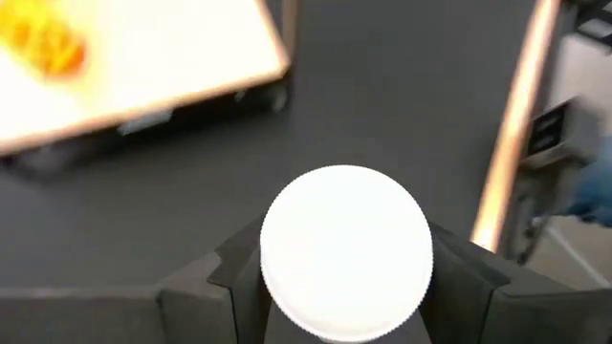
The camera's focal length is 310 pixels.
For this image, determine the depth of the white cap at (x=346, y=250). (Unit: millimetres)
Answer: 74 millimeters
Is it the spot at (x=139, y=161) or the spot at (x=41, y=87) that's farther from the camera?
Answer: the spot at (x=139, y=161)
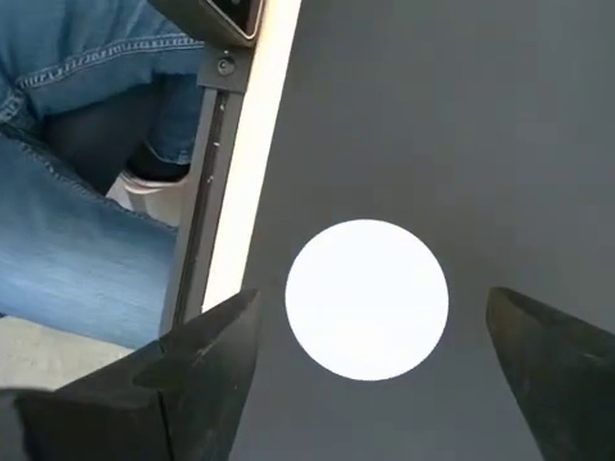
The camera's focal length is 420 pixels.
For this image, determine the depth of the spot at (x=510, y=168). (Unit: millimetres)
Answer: 168 millimeters
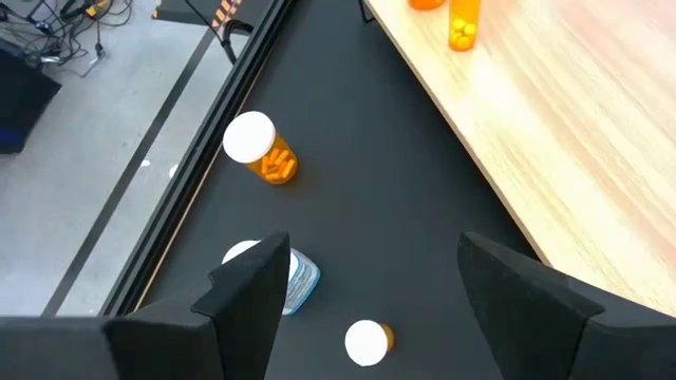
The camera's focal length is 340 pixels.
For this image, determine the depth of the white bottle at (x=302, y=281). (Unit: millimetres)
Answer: 266 millimeters
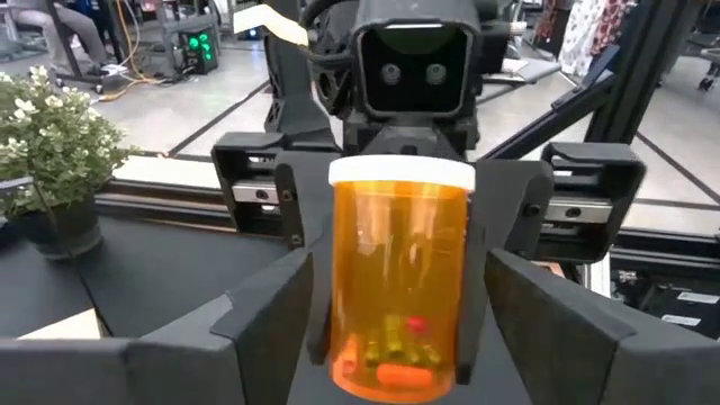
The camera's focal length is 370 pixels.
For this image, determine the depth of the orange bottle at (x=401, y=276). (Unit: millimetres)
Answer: 96 millimeters
